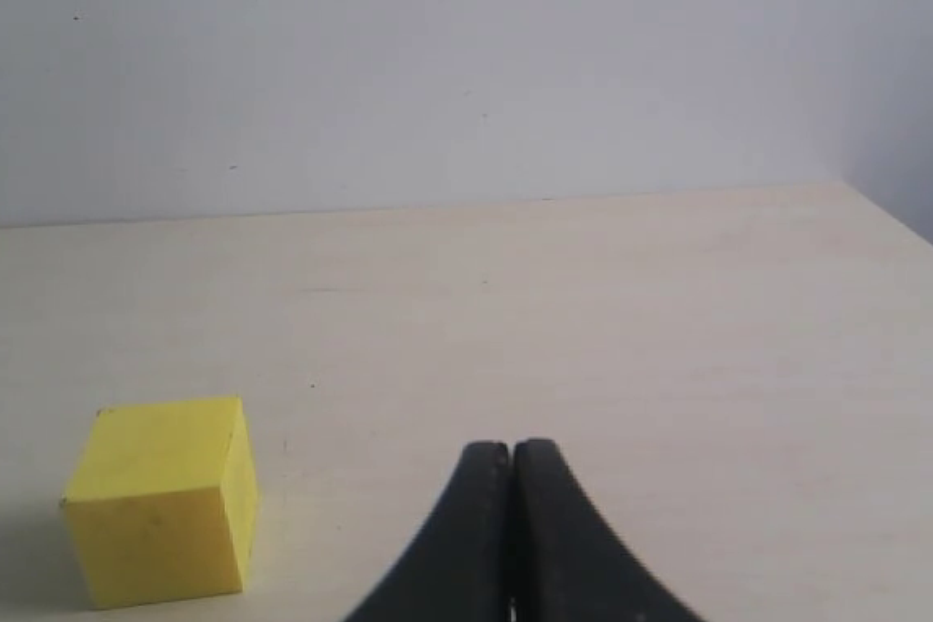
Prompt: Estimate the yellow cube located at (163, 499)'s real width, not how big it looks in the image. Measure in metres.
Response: 0.074

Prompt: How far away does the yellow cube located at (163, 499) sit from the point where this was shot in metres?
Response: 0.297

